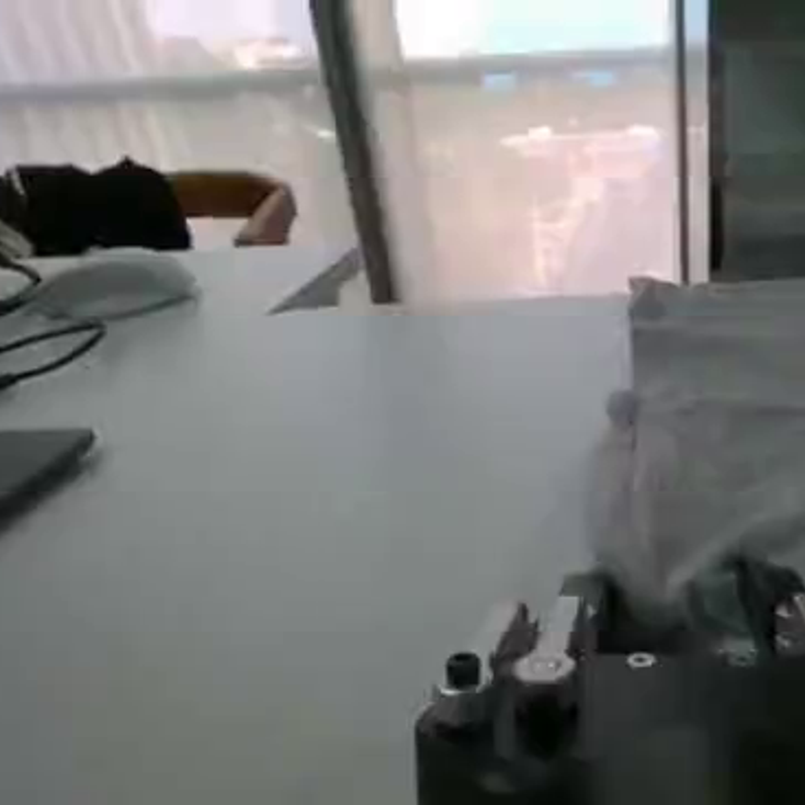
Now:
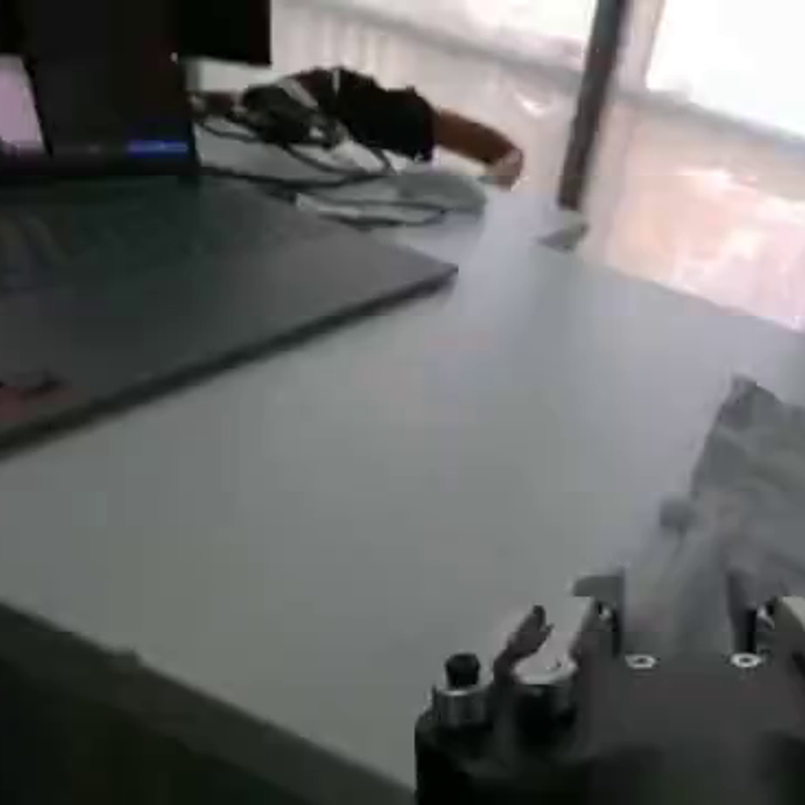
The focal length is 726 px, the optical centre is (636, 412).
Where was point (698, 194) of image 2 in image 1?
[509, 156]
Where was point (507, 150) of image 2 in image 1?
[267, 190]
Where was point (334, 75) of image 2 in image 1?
[13, 180]
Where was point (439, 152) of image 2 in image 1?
[191, 222]
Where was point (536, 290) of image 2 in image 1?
[264, 400]
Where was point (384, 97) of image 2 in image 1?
[96, 181]
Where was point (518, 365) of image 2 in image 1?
[202, 603]
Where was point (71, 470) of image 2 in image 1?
out of view
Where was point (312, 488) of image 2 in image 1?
out of view
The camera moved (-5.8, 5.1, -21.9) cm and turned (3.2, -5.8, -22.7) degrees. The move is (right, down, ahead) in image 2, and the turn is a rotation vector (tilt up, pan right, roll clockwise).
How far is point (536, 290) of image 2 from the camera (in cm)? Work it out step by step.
Match in image 1: (264, 400)
Lens distortion: small
With the camera's turn undone = (264, 400) rotated by (-3.2, 5.8, 22.7) degrees = (376, 317)
Disparity in x = 376 - 536 = -160 px
Pixels from centre = 376 - 636 = -260 px
Depth = (focal length * move right - pixels from centre * move ahead) / disparity = (726 * (-5.8) - (-260) * (-21.9)) / (-160) = (-4210.8 - 5694) / (-160) = -9904.8 / (-160) = 61.9 cm
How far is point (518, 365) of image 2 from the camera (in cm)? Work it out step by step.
Match in image 1: (202, 603)
Lens distortion: small
With the camera's turn undone = (202, 603) rotated by (-3.2, 5.8, 22.7) degrees = (247, 473)
Disparity in x = 247 - 518 = -271 px
Pixels from centre = 247 - 636 = -389 px
Depth = (focal length * move right - pixels from centre * move ahead) / disparity = (726 * (-5.8) - (-389) * (-21.9)) / (-271) = (-4210.8 - 8519.1) / (-271) = -12729.9 / (-271) = 47.0 cm
